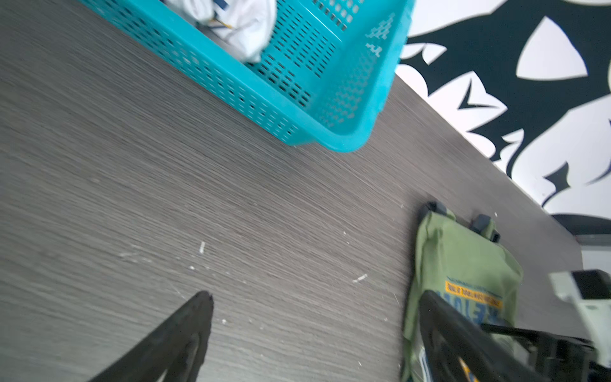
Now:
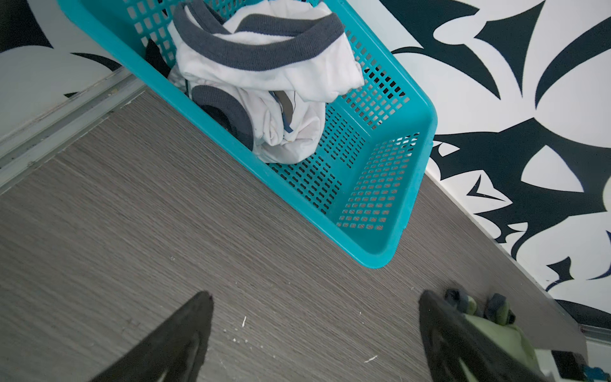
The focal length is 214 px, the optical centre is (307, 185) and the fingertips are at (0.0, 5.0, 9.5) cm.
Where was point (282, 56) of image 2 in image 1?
out of view
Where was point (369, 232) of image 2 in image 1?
[340, 125]
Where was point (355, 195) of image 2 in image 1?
[327, 103]
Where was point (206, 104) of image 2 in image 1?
out of view
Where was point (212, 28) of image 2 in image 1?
out of view
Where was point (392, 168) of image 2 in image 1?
[364, 59]
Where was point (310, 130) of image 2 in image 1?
[254, 13]
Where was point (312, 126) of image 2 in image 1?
[256, 8]
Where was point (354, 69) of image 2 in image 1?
out of view
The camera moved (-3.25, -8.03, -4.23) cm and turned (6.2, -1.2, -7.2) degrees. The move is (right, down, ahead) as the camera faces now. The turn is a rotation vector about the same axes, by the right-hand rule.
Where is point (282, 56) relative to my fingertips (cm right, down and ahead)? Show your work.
Match in image 1: out of view, so can't triangulate
Depth by eye ≈ 18.5 cm
Right of the camera ≈ -2.2 cm
Down from the camera ≈ -10.5 cm
From the fingertips = (right, down, depth) − fingertips = (-2.2, -10.5, 18.5) − (0.0, 5.0, 9.5) = (-2.2, -15.5, 9.0) cm
Between the fingers? no
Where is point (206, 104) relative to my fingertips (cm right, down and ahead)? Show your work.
Match in image 1: out of view, so can't triangulate
Depth by eye ≈ 20.3 cm
Right of the camera ≈ -9.7 cm
Down from the camera ≈ -7.2 cm
From the fingertips = (right, down, depth) − fingertips = (-9.7, -7.2, 20.3) − (0.0, 5.0, 9.5) = (-9.7, -12.2, 10.8) cm
Between the fingers? no
